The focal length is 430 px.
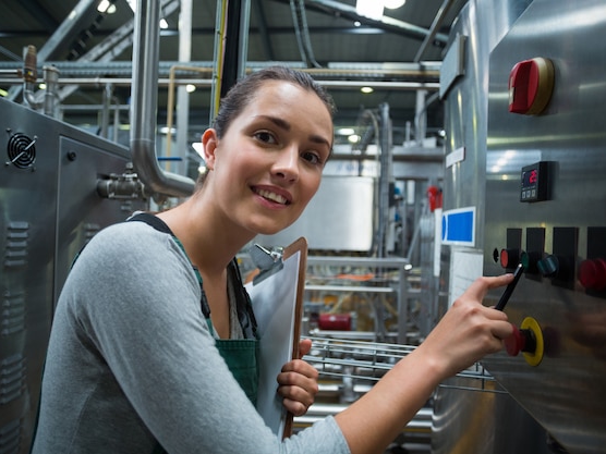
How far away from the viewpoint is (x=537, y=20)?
635mm

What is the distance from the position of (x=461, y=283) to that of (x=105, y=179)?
137 cm

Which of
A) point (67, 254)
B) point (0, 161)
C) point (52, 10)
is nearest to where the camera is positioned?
point (0, 161)

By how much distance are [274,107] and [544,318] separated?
0.50 meters

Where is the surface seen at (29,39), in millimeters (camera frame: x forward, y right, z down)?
(1956, -1260, -865)

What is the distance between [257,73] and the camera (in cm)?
73

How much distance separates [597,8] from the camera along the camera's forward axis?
50 cm

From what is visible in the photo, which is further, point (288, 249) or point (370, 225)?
point (370, 225)

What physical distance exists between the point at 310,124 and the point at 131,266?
13.4 inches

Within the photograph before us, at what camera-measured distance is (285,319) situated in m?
0.76

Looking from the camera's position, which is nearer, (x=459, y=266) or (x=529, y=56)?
(x=529, y=56)

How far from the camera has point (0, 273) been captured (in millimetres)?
1155

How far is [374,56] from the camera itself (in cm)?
328

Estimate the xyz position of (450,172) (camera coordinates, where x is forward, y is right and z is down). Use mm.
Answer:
(1347, 466, -172)

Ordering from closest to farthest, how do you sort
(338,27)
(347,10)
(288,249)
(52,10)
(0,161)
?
1. (288,249)
2. (0,161)
3. (52,10)
4. (347,10)
5. (338,27)

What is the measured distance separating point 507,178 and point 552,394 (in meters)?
0.35

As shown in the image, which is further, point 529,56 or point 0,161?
point 0,161

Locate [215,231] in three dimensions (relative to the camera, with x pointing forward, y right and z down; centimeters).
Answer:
(73, -15, 1)

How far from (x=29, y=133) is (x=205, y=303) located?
0.98 m

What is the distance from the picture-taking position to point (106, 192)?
166 cm

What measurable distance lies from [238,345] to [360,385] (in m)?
1.79

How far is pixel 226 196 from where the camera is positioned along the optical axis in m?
0.67

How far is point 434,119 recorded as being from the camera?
23.8ft
